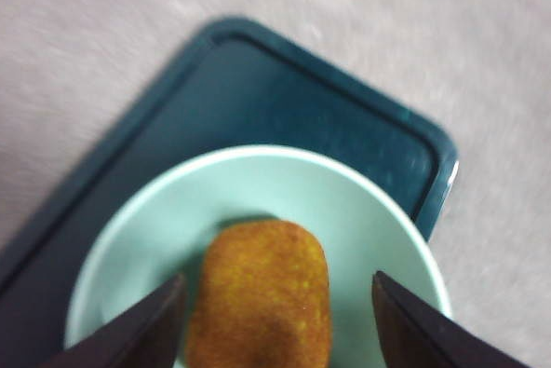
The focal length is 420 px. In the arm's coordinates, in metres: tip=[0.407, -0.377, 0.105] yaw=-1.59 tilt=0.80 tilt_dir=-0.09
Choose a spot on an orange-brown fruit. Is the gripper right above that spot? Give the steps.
Orange-brown fruit: at (261, 310)
Where the gripper would land: (278, 302)
Offset right in the image ≈ -0.006 m
Offset up in the image ≈ -0.003 m
Image right, in the arm's axes = (cos(yaw), sin(yaw)) = (cos(-1.59), sin(-1.59)) = (-0.019, -1.000)
Image up, in the arm's axes = (-sin(yaw), cos(yaw)) = (1.000, -0.019)
Move = offset right × image right + offset up × image up = -0.006 × (-0.019, -1.000) + (-0.003) × (1.000, -0.019) = (-0.003, 0.006) m
Target = tip + move = (0.407, -0.377) + (-0.003, 0.006) = (0.404, -0.371) m
Length of the move = √((-0.003)² + 0.006²) = 0.007 m
Lined up (within 0.02 m)? 0.007 < 0.02, so yes
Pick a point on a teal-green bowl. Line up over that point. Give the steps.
Teal-green bowl: at (161, 231)
Where the gripper would land: (278, 302)
Offset right in the image ≈ -0.046 m
Offset up in the image ≈ 0.028 m
Image right, in the arm's axes = (cos(yaw), sin(yaw)) = (cos(-1.59), sin(-1.59)) = (-0.019, -1.000)
Image up, in the arm's axes = (-sin(yaw), cos(yaw)) = (1.000, -0.019)
Move = offset right × image right + offset up × image up = -0.046 × (-0.019, -1.000) + 0.028 × (1.000, -0.019) = (0.029, 0.045) m
Target = tip + move = (0.407, -0.377) + (0.029, 0.045) = (0.436, -0.332) m
Length of the move = √(0.029² + 0.045²) = 0.054 m
Already lined up (within 0.02 m)? 0.054 ≥ 0.02, so no
